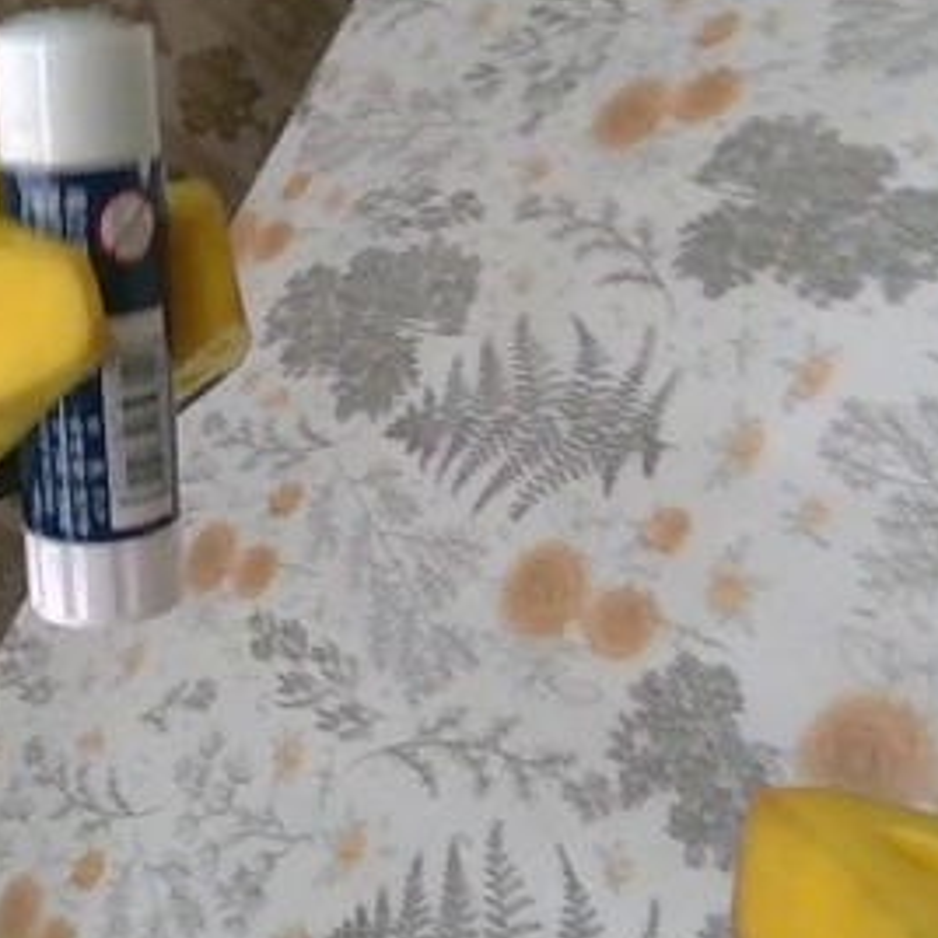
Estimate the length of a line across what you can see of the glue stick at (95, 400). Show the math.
Physical size ≈ 9.0 cm
Edge pixels: (69, 10), (110, 622)
Size in pixels = √((110 − 69)² + (622 − 10)²) = 613 px
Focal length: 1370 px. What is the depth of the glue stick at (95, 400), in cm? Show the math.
Depth = focal length × physical size / size in pixels = 1370 × 9.0 / 613 = 20.1 cm
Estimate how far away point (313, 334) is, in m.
0.746
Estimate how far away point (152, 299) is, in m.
0.205
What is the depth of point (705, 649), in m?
0.486
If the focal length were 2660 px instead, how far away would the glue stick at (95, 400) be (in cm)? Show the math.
Depth = focal length × physical size / size in pixels = 2660 × 9.0 / 613 = 39.1 cm
